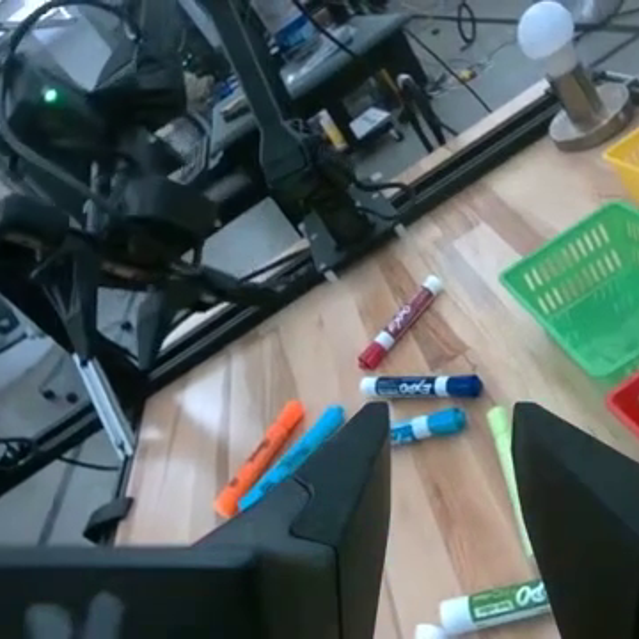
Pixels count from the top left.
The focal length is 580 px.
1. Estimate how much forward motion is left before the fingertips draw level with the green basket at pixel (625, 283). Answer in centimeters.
About 34.8 centimeters.
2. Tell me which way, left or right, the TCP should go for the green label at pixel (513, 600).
The answer is right.
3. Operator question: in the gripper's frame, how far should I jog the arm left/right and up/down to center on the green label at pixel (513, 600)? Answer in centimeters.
The in-plane displacement from the gripper axis to the green label at pixel (513, 600) amounts to 5.3 centimeters right and 19.2 centimeters down.
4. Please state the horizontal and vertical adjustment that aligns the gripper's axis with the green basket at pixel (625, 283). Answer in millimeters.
The gripper should go 173 millimeters right and 77 millimeters down.
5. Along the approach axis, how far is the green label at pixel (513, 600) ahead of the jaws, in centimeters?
Approximately 14.0 centimeters.
